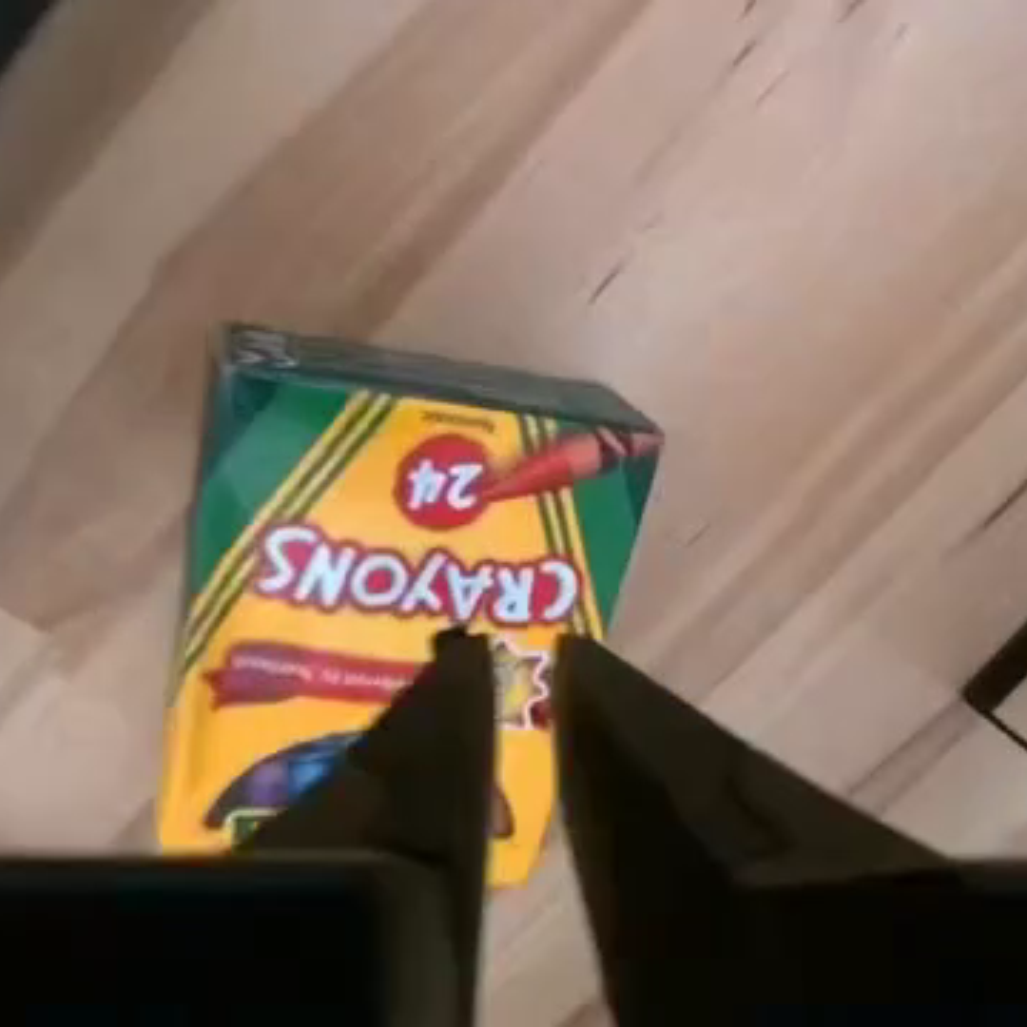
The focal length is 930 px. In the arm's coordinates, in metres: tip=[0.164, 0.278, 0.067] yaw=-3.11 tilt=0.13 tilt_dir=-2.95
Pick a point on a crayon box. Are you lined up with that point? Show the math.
Crayon box: at (420, 483)
Going straight down, the gripper lands at: (470, 544)
Gap right in the picture ≈ -0.009 m
Gap up in the picture ≈ 0.010 m
Picture right, in the arm's axes = (cos(yaw), sin(yaw)) = (cos(-3.11), sin(-3.11)) = (-1.000, -0.032)
Picture up, in the arm's axes = (-sin(yaw), cos(yaw)) = (0.032, -1.000)
Move = gap right × picture right + gap up × picture up = -0.009 × (-1.000, -0.032) + 0.010 × (0.032, -1.000) = (0.009, -0.010) m
New position = tip + move = (0.164, 0.278) + (0.009, -0.010) = (0.173, 0.268) m
Length of the move = √(0.009² + (-0.010)²) = 0.013 m
Lined up (within 0.02 m)? 0.013 < 0.02, so yes
